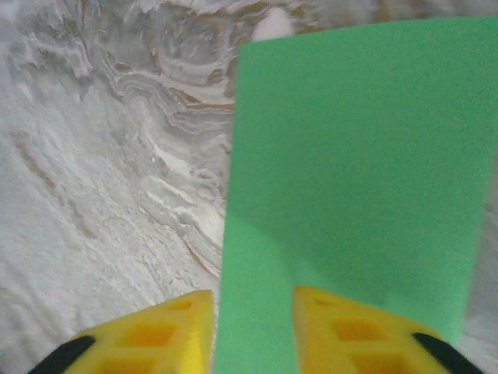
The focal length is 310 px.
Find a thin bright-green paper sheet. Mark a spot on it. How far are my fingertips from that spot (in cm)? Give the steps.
Where the fingertips would meet: at (253, 302), depth ~ 9.3 cm
Thin bright-green paper sheet: at (366, 126), depth ~ 11.3 cm
Forward = object depth - fingertip depth = 11.3 - 9.3 = 2.0 cm
Right of the fingertips ~ 4.2 cm
Down from the fingertips ~ -5.8 cm
Total distance = sqrt(forward**2 + right**2 + down**2) = sqrt(2.0**2 + 4.2**2 + (-5.8)**2) = 7.4 cm
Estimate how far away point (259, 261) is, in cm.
14.0
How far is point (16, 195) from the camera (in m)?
0.243
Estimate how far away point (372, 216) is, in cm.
11.4
